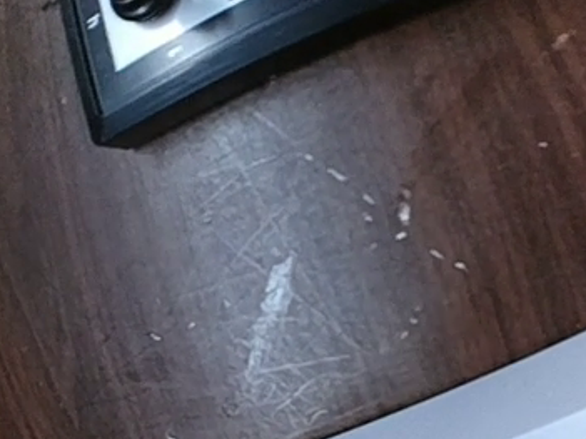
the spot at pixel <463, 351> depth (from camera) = 0.12 metres
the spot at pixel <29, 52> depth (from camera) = 0.16 metres
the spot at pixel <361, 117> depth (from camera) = 0.13 metres
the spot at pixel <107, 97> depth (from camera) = 0.13 metres
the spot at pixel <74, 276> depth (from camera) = 0.16 metres
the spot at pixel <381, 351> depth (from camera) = 0.13 metres
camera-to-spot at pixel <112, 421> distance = 0.16 metres
